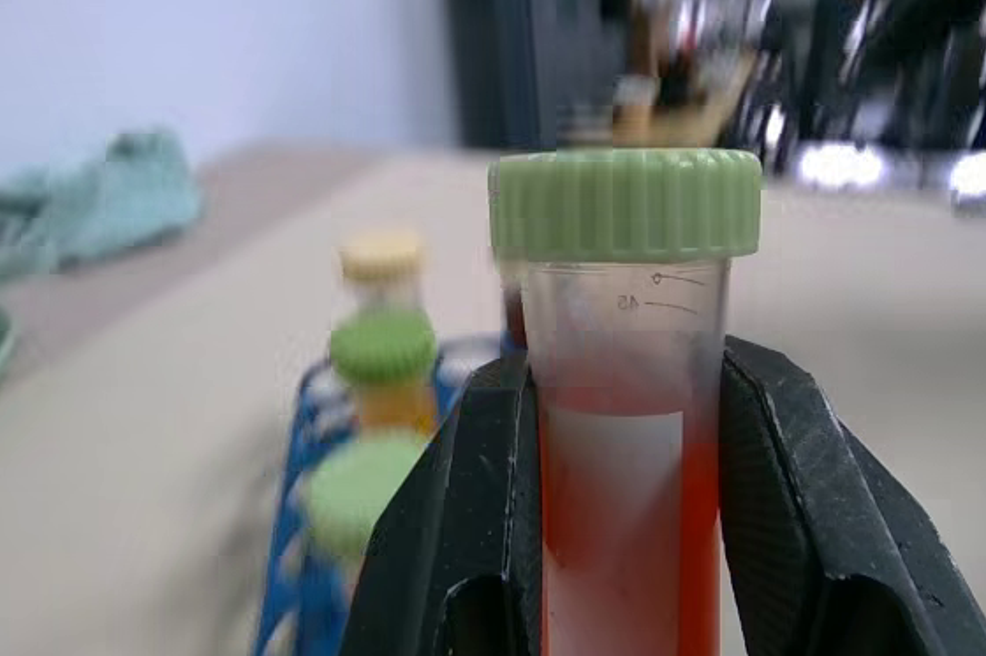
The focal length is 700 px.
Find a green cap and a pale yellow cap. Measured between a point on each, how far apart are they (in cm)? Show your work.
Green cap: at (640, 206), depth: about 7.4 cm
Pale yellow cap: at (389, 254), depth: about 27.4 cm
Offset across the image: about 7.4 cm
Depth offset = 27.4 - 7.4 = 20.0 cm
Straight-line distance = sqrt(offset across the image^2 + depth offset^2) = sqrt(7.4^2 + 20.0^2) = 21.3 cm
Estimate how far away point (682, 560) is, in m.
0.086
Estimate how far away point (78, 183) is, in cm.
58.4
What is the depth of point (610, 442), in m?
0.082
